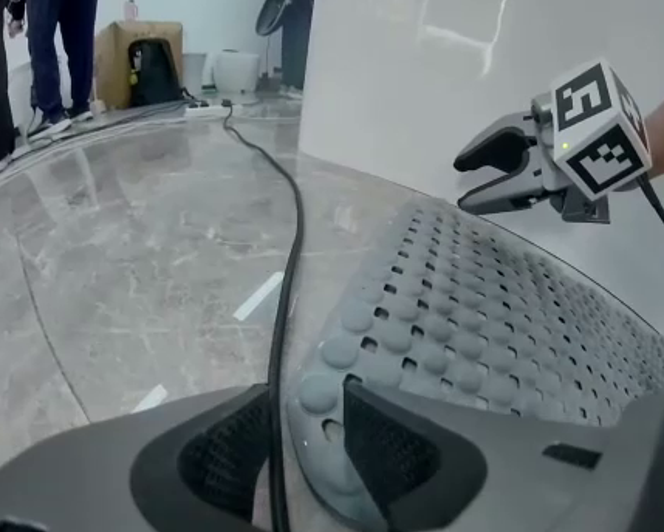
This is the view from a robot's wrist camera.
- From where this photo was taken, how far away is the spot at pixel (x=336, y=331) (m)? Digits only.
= 0.150
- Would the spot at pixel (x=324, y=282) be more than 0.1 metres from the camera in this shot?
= yes
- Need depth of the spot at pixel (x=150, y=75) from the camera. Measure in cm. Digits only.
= 102.3
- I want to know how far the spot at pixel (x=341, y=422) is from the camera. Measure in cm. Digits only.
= 10.5
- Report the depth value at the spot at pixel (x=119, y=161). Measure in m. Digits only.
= 0.313
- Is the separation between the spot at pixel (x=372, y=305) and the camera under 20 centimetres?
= yes
